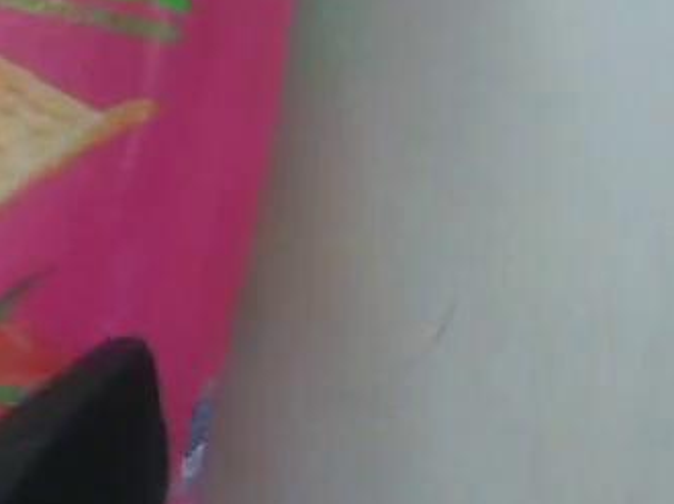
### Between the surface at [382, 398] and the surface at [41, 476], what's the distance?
4.4 inches

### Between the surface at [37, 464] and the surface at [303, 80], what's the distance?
5.0 inches

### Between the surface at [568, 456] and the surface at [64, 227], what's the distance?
3.8 inches

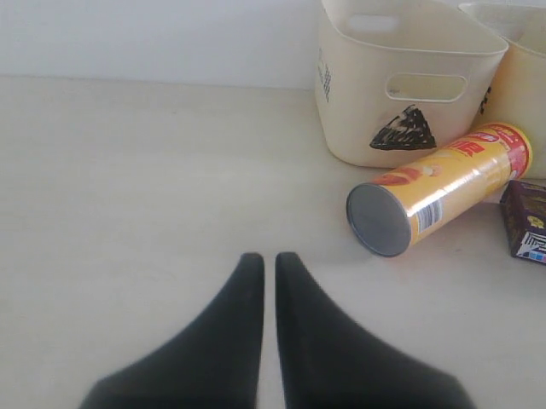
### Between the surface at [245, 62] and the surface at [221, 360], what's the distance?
24.0 inches

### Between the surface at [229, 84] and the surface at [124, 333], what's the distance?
17.5 inches

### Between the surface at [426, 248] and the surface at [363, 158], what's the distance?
5.1 inches

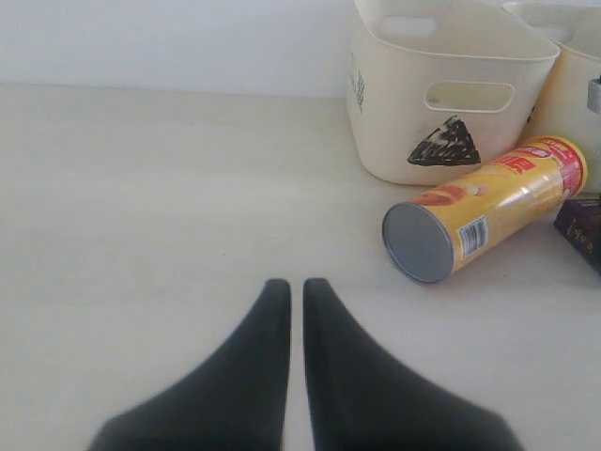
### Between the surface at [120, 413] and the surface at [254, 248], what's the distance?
6.4 inches

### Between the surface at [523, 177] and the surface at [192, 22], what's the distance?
17.2 inches

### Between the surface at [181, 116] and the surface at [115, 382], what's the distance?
14.6 inches

